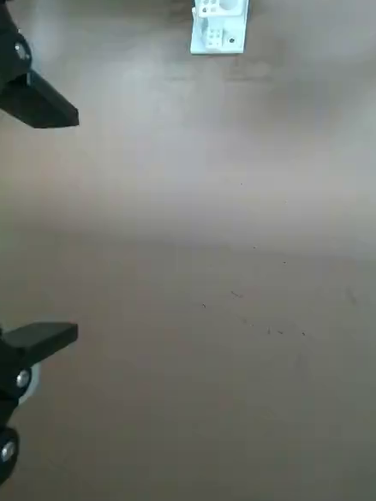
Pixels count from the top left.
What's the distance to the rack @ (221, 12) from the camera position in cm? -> about 51.5 cm
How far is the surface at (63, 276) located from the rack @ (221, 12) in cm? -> about 53.0 cm
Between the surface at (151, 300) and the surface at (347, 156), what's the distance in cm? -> about 42.0 cm
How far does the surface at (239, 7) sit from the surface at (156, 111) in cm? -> about 21.5 cm
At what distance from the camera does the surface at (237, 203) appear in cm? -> about 58.2 cm
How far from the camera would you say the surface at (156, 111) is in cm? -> about 62.4 cm
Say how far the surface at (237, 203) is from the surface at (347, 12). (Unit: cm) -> about 38.6 cm
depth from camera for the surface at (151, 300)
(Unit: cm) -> about 59.8 cm
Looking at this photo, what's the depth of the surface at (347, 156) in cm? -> about 55.2 cm
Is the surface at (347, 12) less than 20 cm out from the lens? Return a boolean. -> false
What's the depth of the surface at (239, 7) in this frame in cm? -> about 51.0 cm
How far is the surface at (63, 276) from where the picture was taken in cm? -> about 63.5 cm
